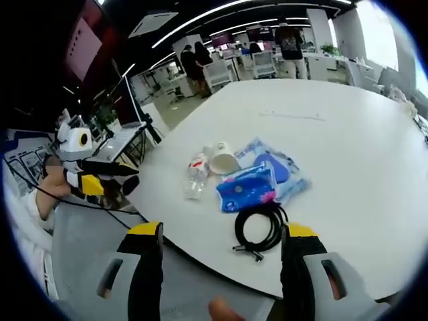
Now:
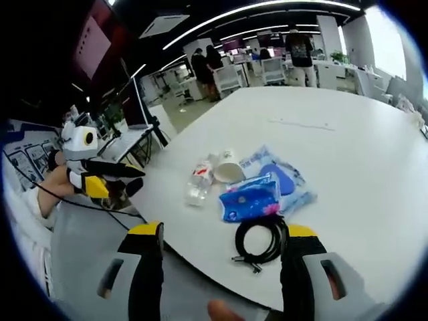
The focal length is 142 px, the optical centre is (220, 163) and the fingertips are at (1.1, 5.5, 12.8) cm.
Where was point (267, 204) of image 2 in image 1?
[263, 192]
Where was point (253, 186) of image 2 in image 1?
[249, 175]
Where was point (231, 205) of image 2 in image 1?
[228, 195]
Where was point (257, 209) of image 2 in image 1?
[254, 198]
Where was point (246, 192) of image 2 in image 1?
[242, 182]
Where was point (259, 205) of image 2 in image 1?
[256, 194]
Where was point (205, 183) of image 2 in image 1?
[201, 175]
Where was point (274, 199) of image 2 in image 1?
[270, 186]
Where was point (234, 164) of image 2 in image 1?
[229, 155]
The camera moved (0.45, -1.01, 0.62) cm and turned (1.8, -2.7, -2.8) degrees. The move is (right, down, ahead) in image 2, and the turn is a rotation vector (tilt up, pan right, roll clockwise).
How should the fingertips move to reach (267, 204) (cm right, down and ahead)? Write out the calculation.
In image 1: (263, 192)
Lens distortion: small
With the camera's turn undone = (263, 192) rotated by (-1.8, 2.7, 2.8) degrees = (269, 199)
Parallax in y = 199 - 204 = -5 px, too small to triangulate
Depth by eye ≈ 27.9 cm
Right of the camera ≈ 9.9 cm
Down from the camera ≈ 8.7 cm
Offset = (right, down, depth) - fingertips = (9.9, 8.7, 27.9) - (1.1, 5.5, 12.8) = (8.8, 3.2, 15.1) cm
Between the fingers? no
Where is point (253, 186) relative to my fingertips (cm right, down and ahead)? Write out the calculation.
In image 1: (249, 175)
Lens distortion: small
With the camera's turn undone = (249, 175) rotated by (-1.8, 2.7, 2.8) degrees = (255, 181)
Parallax in y = 181 - 186 = -5 px, too small to triangulate
Depth by eye ≈ 30.7 cm
Right of the camera ≈ 7.3 cm
Down from the camera ≈ 5.3 cm
Offset = (right, down, depth) - fingertips = (7.3, 5.3, 30.7) - (1.1, 5.5, 12.8) = (6.2, -0.2, 17.9) cm
Between the fingers? no
